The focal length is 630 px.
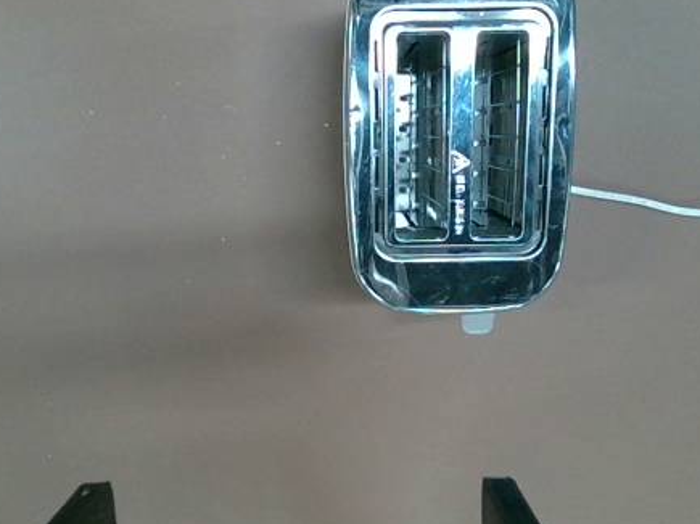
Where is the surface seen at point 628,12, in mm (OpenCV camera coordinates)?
(258, -232, 578)

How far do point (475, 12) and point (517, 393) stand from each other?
398 mm

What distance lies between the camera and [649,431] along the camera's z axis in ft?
2.161

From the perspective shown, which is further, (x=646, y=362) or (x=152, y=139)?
(x=646, y=362)

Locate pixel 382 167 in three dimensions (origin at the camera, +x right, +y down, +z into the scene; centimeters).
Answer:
(2.2, -6.4, 42.6)

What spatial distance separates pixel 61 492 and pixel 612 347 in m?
0.604

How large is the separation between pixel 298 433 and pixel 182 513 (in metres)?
0.160

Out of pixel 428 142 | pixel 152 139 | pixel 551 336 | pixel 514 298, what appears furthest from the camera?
pixel 551 336

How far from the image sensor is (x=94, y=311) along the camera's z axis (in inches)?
24.67

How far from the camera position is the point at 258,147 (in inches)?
23.57

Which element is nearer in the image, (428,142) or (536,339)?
(428,142)

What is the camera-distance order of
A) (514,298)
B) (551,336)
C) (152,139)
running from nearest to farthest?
(514,298)
(152,139)
(551,336)

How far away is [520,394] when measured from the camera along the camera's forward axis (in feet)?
2.131

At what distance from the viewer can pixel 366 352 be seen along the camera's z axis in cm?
64.0

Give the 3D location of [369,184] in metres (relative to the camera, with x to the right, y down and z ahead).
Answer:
(0.013, -0.053, 0.427)

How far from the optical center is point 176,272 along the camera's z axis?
621 mm

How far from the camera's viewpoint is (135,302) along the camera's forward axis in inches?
24.65

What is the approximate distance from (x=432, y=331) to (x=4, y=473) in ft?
1.590

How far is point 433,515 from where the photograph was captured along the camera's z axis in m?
0.675

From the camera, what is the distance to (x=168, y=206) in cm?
60.8

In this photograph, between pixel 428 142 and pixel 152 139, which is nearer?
pixel 428 142

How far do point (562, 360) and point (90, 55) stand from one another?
553mm

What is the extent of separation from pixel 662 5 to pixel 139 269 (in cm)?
55.8
